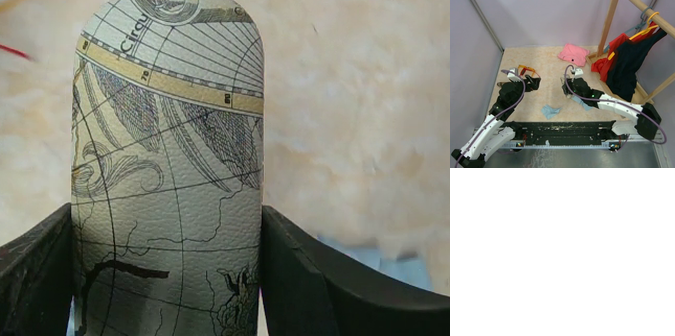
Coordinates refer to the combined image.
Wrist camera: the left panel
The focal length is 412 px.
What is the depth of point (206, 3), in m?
0.117
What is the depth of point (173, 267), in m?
0.112
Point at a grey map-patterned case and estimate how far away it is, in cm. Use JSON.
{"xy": [168, 165], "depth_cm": 11.2}
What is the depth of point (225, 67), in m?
0.115
